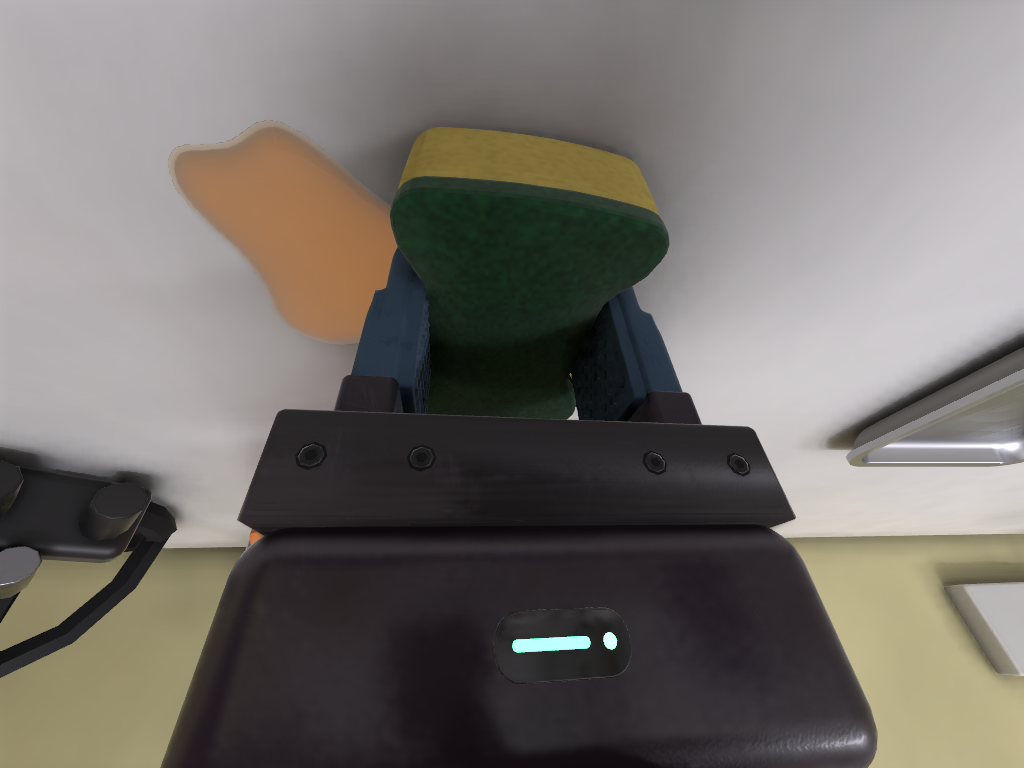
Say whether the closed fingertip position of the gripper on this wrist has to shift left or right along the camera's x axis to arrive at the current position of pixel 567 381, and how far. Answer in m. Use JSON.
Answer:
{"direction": "right", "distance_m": 0.022}

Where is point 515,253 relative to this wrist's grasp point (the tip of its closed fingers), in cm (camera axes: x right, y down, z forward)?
(0.2, 0.0, -4.3)

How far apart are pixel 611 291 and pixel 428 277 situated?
4.8cm

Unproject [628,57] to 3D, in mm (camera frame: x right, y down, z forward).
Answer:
(26, -73, 82)

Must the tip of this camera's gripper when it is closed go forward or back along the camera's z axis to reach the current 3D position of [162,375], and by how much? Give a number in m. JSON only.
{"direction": "forward", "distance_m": 0.040}

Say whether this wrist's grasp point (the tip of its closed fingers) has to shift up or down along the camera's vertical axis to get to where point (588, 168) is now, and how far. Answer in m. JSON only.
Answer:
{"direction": "up", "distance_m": 0.022}

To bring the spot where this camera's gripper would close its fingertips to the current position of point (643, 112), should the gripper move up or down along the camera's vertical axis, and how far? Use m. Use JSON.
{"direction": "up", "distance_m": 0.038}

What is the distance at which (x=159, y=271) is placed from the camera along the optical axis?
122mm

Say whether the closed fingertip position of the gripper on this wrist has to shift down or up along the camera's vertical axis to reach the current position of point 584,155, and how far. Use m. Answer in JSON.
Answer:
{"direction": "up", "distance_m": 0.027}

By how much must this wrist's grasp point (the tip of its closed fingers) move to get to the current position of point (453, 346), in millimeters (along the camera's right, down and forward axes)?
(-17, 18, -15)

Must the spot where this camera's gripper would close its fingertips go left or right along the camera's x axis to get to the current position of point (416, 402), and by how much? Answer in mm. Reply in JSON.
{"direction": "left", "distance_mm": 22}

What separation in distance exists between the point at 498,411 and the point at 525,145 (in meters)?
0.089

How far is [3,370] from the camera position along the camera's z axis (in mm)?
160

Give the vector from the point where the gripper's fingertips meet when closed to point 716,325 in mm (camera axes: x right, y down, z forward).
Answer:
(89, 5, 29)

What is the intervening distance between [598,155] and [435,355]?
0.072m

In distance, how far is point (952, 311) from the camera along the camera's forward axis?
0.513 ft

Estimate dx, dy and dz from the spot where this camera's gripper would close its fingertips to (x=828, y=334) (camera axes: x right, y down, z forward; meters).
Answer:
(0.145, 0.007, 0.037)

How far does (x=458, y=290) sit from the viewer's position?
94mm

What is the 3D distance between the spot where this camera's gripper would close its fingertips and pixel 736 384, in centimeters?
14.4

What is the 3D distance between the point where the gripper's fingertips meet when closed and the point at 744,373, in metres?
0.138
